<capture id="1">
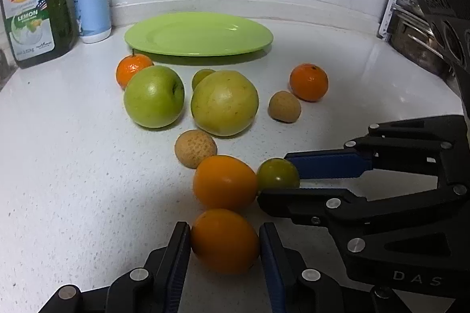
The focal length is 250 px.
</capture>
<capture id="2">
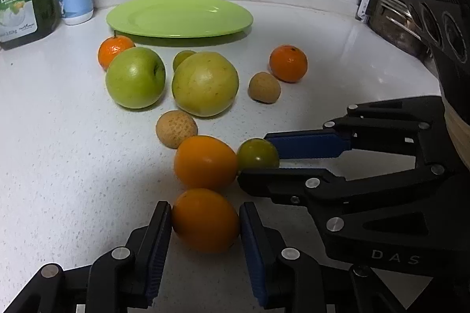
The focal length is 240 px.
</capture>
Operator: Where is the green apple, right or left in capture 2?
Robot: left
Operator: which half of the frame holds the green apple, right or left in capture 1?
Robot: left
